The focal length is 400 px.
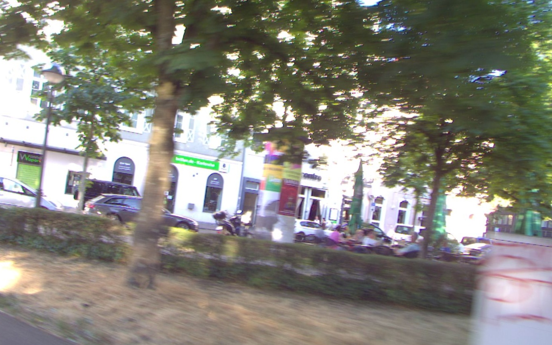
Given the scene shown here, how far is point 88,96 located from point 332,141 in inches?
406

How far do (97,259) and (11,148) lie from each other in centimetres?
1936

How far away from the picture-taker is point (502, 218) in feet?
220

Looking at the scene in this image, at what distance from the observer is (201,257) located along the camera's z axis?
22.9 ft

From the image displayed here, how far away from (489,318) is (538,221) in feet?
31.5

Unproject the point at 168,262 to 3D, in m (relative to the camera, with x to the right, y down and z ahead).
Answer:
(-1.93, 1.55, 6.94)

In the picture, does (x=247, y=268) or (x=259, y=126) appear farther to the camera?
(x=259, y=126)

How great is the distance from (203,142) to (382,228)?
17.6 m

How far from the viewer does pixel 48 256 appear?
7063 millimetres

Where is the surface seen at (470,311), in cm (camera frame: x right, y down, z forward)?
(327, 226, 671)

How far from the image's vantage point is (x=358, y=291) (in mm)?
6542

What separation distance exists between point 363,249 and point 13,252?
860 centimetres

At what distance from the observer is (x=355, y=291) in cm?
655

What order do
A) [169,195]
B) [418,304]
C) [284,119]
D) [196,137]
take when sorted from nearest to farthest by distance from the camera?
[169,195]
[418,304]
[284,119]
[196,137]

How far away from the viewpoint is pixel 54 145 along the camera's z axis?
23159 millimetres

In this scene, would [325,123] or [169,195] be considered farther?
[325,123]

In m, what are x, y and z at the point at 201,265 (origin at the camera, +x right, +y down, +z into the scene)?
(-1.33, 1.58, 6.87)

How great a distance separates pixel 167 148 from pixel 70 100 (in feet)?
30.3

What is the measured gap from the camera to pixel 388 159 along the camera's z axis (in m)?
12.0

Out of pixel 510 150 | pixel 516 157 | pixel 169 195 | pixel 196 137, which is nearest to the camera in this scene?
pixel 169 195

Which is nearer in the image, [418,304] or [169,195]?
[169,195]

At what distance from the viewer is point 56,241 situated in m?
7.52

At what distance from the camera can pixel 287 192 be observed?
1285 cm
